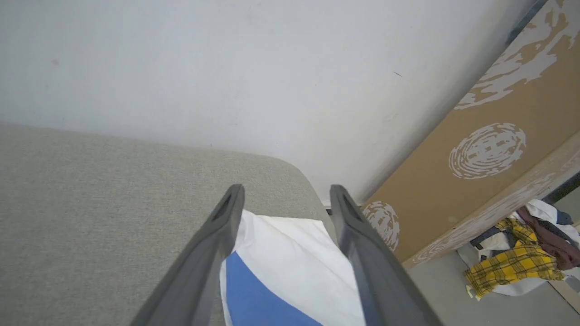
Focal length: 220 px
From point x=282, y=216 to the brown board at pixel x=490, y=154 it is 575 millimeters.
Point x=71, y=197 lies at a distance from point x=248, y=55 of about 368 millimeters.
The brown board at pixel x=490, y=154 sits 551 millimeters from the camera.
